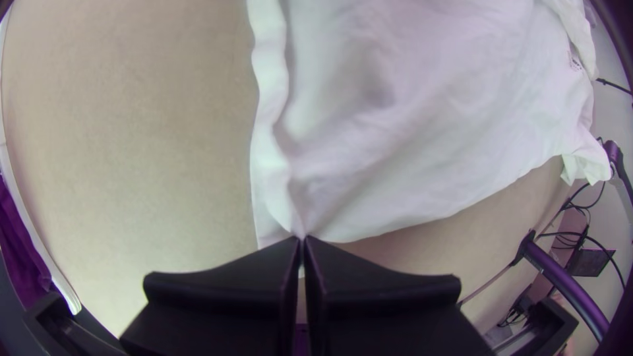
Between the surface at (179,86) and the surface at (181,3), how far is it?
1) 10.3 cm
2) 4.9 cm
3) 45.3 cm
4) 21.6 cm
2
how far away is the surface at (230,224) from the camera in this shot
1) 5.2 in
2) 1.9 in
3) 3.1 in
1
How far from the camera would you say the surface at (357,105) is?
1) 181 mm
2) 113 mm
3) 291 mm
2
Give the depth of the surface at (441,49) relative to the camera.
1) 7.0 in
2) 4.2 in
2
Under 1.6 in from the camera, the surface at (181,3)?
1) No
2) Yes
1
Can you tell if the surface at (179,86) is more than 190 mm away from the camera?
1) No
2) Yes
1
